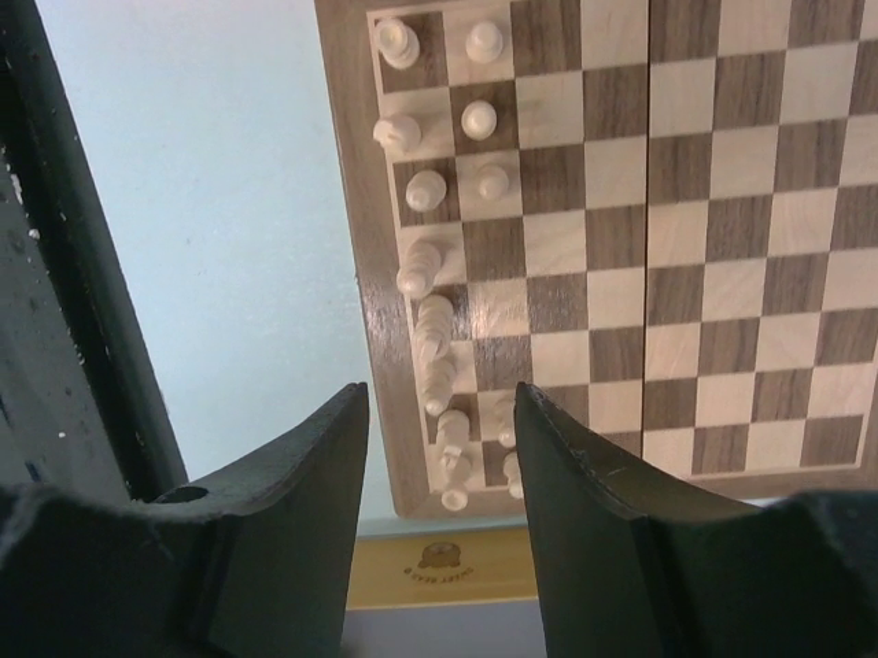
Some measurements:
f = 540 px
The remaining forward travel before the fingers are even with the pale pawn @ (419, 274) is 79 millimeters.
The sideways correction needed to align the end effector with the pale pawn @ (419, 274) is 10 millimeters left.
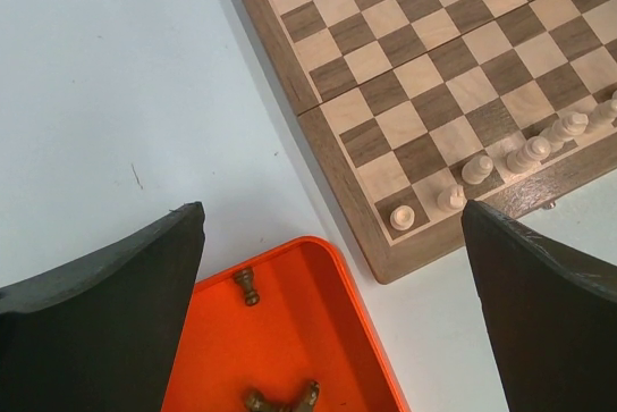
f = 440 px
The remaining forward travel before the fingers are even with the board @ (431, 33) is 217 millimeters.
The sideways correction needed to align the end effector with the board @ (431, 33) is 76 millimeters right.
